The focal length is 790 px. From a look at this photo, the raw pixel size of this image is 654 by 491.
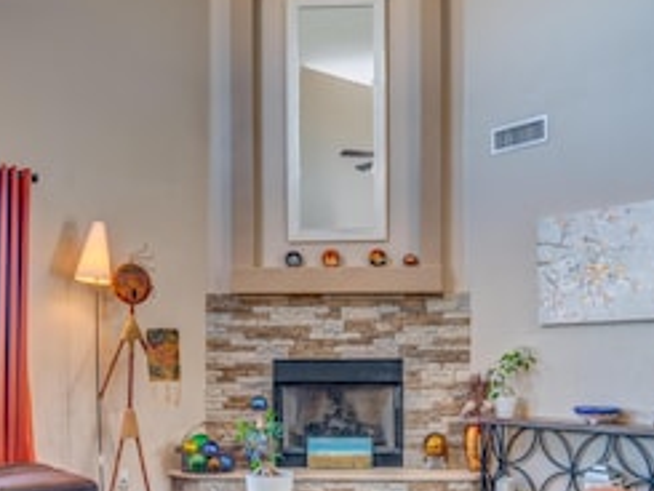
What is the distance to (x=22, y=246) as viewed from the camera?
5396mm

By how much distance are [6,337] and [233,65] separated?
2918mm

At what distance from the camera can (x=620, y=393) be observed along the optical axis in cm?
523

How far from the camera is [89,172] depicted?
19.6 ft

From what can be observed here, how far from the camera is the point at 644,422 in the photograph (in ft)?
16.5

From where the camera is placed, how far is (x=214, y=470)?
19.7 feet

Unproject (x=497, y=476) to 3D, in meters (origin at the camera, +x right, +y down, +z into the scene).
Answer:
(1.32, 1.79, 5.88)

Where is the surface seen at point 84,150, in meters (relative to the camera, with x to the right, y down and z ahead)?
(-1.75, -0.65, 5.96)

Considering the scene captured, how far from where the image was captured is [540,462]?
5.72 m

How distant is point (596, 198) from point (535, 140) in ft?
2.37

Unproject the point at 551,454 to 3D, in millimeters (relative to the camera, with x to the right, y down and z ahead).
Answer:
(1665, 1560, 5652)

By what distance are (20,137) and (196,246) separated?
5.01 ft

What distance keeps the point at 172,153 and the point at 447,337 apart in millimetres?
2625

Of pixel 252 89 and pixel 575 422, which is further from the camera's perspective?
pixel 252 89

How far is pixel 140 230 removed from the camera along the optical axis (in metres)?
6.17

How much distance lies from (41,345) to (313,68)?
3.11 metres

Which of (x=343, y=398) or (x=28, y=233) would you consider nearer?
(x=28, y=233)

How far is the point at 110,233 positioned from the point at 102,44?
4.61 feet

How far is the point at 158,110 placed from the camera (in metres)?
6.45

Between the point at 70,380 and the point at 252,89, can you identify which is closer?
the point at 70,380

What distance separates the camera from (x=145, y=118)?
20.9ft
